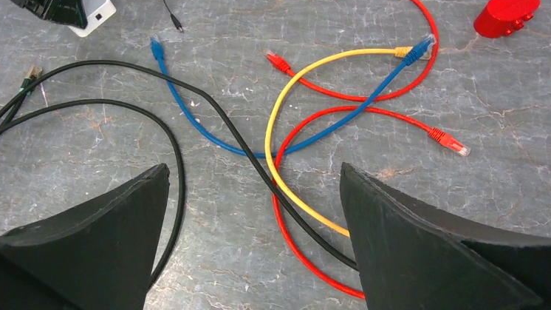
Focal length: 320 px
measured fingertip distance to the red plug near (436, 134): 11 inches
